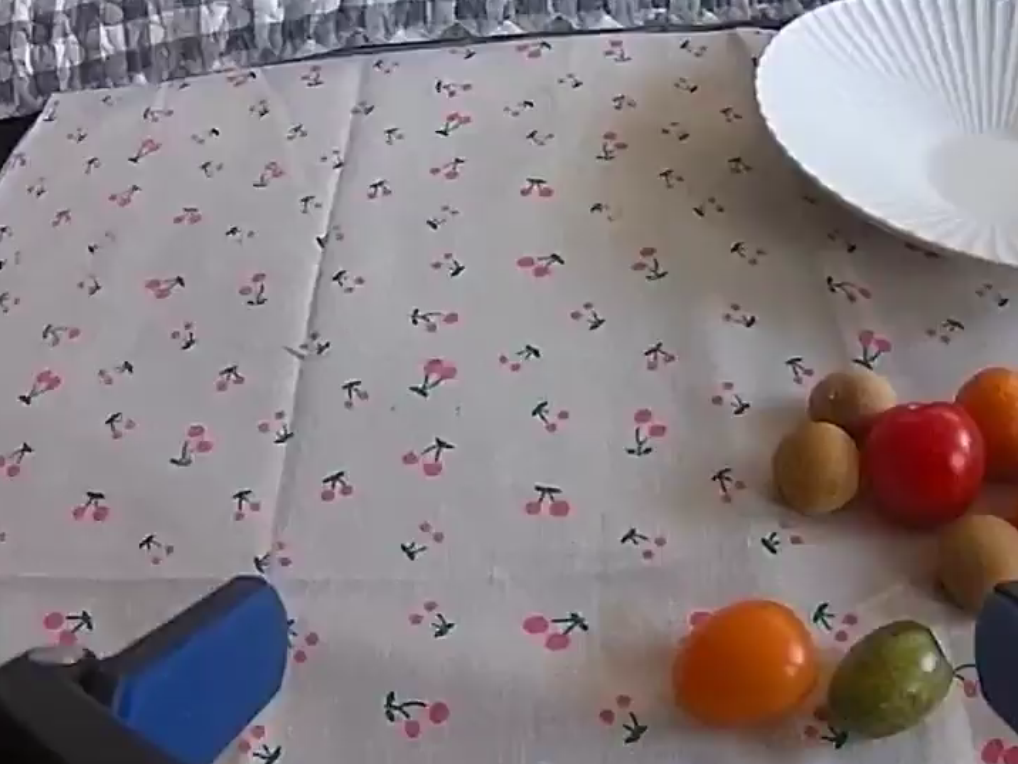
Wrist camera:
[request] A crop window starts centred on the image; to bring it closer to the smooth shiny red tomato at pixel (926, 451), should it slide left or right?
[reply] Right
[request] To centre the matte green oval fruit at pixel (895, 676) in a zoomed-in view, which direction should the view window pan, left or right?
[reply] Right
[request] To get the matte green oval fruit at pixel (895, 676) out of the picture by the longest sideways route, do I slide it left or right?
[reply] Left
